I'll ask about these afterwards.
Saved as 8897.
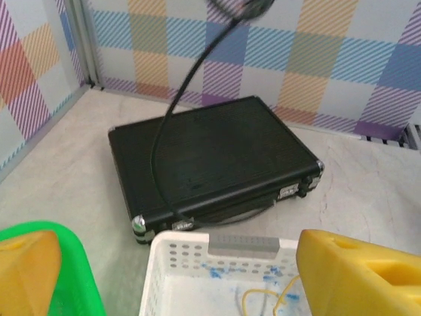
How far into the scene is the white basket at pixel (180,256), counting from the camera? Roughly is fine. 36 centimeters
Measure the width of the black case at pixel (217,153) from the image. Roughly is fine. 29 centimeters
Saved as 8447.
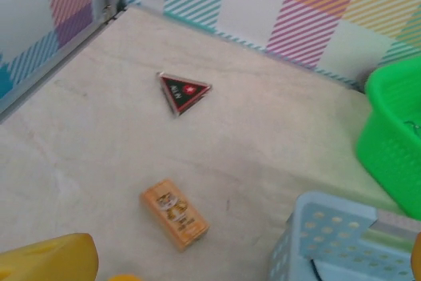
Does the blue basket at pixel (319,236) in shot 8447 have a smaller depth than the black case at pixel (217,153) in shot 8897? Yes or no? yes
